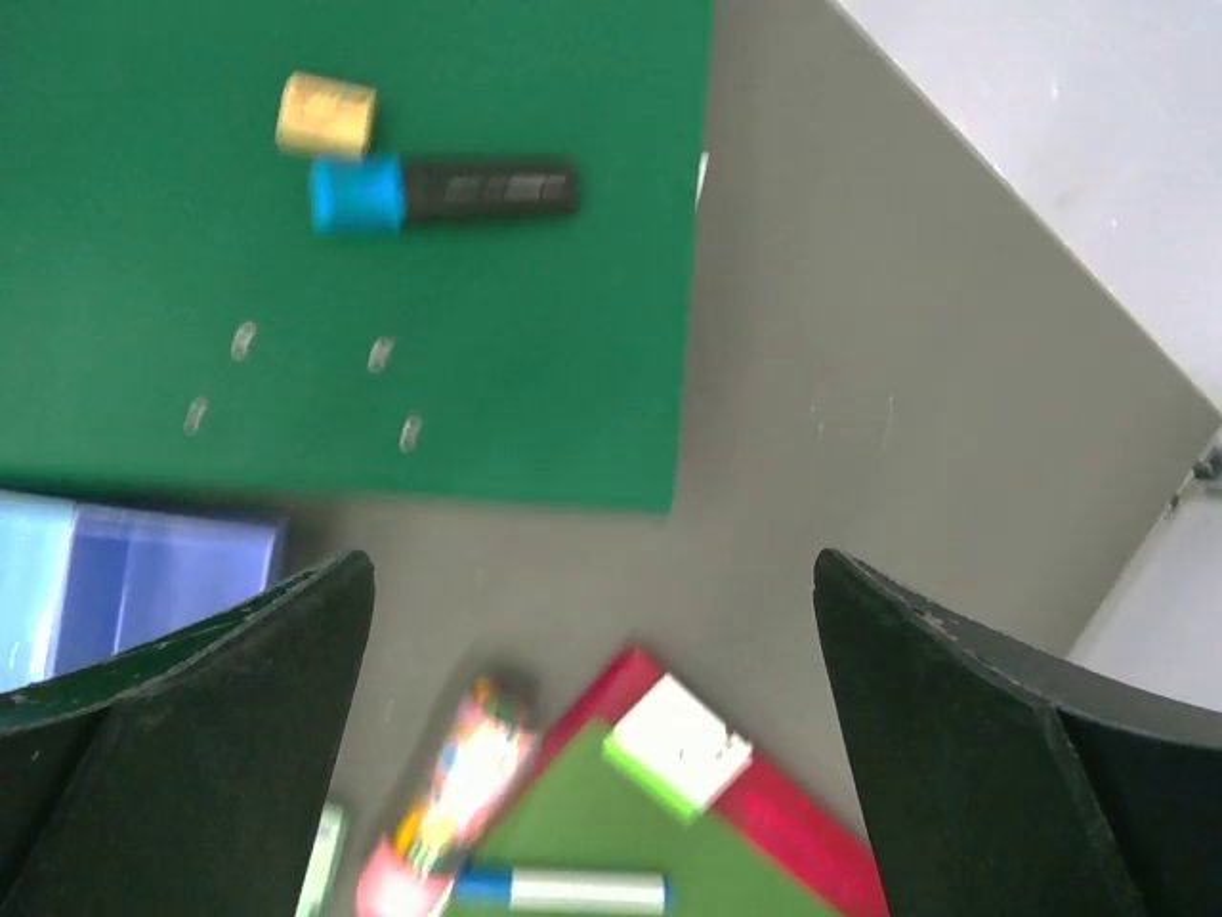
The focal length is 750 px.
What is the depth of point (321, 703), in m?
0.121
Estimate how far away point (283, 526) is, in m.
0.369
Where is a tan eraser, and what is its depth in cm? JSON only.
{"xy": [325, 119], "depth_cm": 29.3}
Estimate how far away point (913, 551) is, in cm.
45.8
